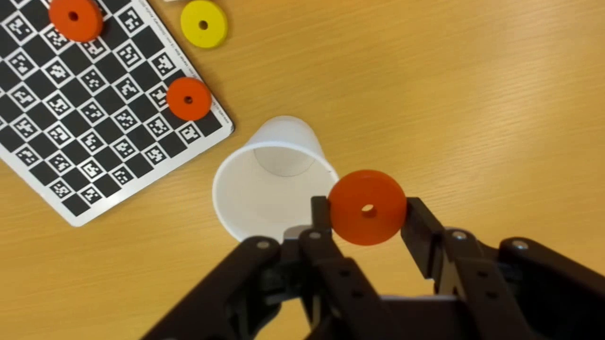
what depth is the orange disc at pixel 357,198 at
16 centimeters.
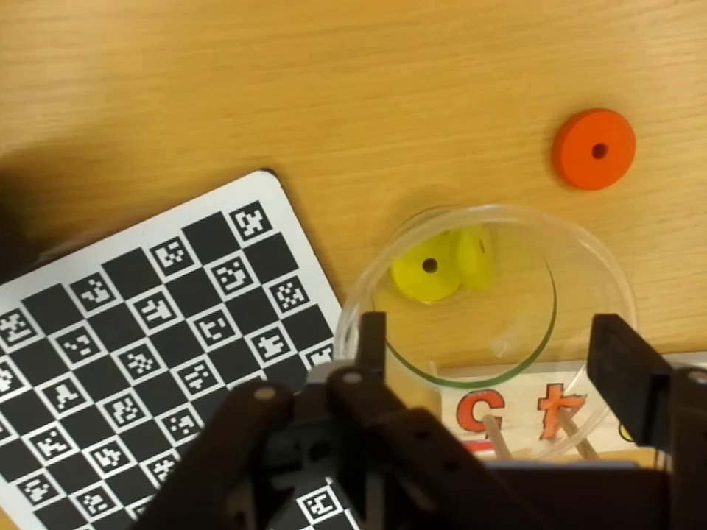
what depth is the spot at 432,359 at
29 centimeters.
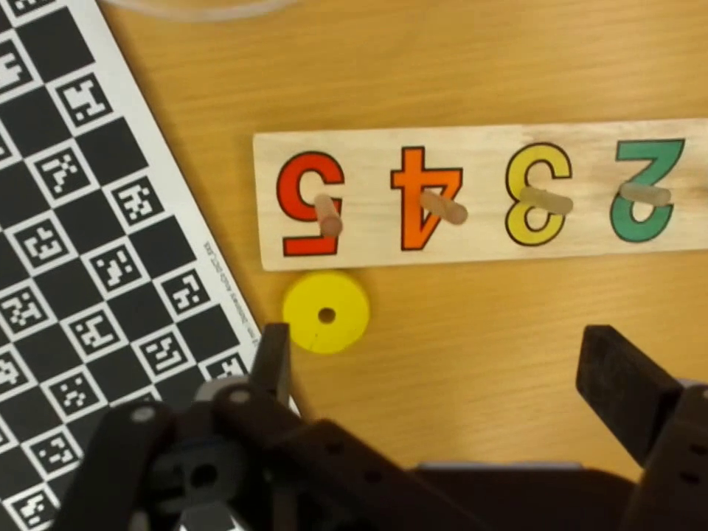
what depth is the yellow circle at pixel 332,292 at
22 centimeters.
